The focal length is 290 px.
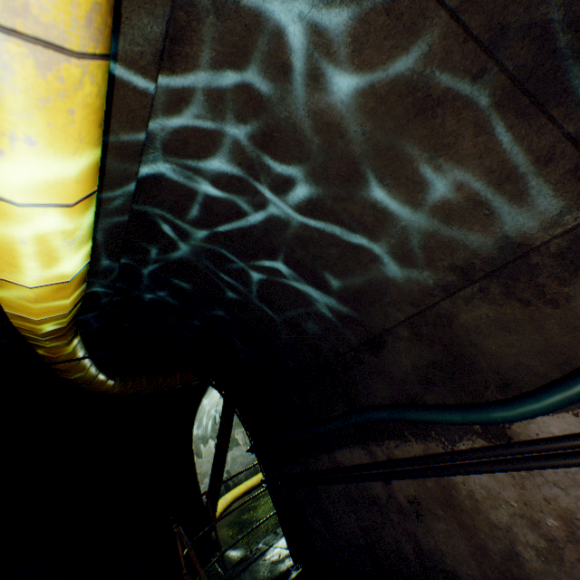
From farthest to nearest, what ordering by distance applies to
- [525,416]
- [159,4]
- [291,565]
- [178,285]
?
[291,565]
[178,285]
[525,416]
[159,4]

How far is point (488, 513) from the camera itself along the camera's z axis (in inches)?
86.7

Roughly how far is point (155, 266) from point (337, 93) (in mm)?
2335

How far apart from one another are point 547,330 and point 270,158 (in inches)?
84.6

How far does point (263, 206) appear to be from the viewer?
2412mm

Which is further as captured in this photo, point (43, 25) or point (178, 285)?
point (178, 285)

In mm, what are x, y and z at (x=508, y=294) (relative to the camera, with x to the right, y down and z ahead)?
(1453, 27, 1926)

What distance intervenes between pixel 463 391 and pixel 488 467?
20.4 inches

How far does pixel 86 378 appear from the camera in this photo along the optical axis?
4.09 meters

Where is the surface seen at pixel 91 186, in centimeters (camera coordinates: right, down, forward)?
(-78, -41, 114)

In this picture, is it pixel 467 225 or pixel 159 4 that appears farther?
pixel 467 225

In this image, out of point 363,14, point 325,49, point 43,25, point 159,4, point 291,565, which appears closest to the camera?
point 43,25

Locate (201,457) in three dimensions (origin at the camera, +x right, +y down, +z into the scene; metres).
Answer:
(-3.62, 6.86, 11.89)

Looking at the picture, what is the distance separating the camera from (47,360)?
322 centimetres

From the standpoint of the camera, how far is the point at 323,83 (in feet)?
5.65

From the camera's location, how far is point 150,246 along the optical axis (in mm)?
2793

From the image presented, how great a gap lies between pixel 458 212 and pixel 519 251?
439 mm

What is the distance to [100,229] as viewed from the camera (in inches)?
90.2

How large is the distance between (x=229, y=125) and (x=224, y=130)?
0.18ft

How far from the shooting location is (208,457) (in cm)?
1237

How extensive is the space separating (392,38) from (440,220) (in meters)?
1.10

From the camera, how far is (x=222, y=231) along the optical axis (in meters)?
2.66
